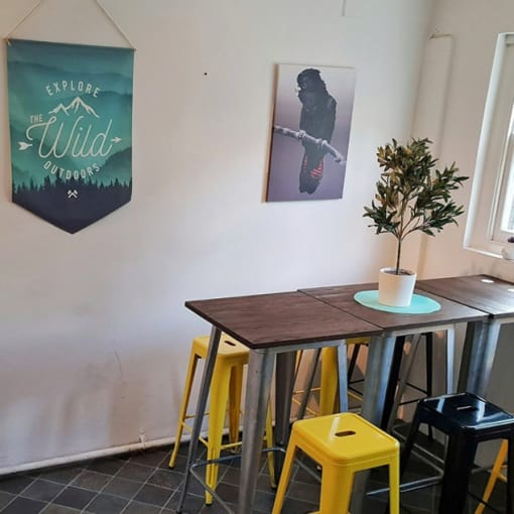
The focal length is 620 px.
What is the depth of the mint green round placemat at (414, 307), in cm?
264.5
